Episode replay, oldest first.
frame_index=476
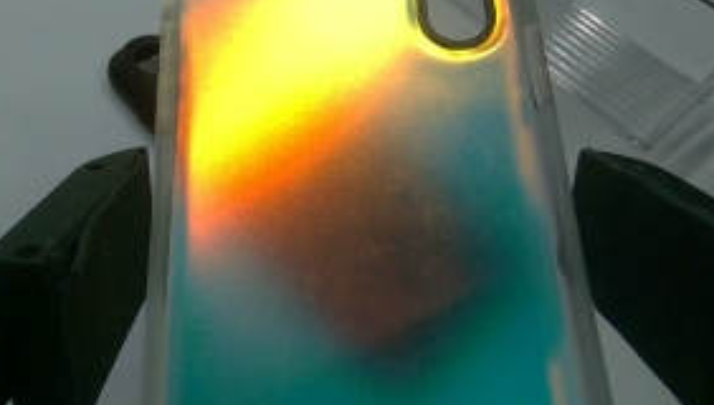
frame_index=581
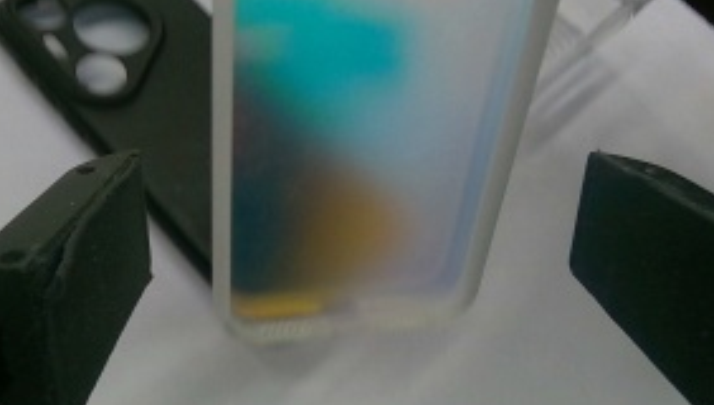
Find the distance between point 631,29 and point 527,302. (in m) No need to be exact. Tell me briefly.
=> Straight-line distance, point 631,29 to point 527,302: 0.24m.
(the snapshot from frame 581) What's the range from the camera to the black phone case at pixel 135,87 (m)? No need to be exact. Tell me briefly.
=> The z-distance from the camera to the black phone case at pixel 135,87 is 0.19m.
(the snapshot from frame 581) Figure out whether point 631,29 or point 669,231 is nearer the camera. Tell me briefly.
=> Comparing point 669,231 and point 631,29, the smaller distance from the camera belongs to point 669,231.
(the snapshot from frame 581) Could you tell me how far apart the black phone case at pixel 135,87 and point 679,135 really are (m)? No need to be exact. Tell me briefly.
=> distance from the black phone case at pixel 135,87 to point 679,135 is roughly 0.31m
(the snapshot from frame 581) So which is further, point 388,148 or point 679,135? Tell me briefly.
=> Of point 388,148 and point 679,135, the camera is farther from point 679,135.
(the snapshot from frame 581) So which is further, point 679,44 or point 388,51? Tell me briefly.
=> Of point 679,44 and point 388,51, the one sitting further away is point 679,44.
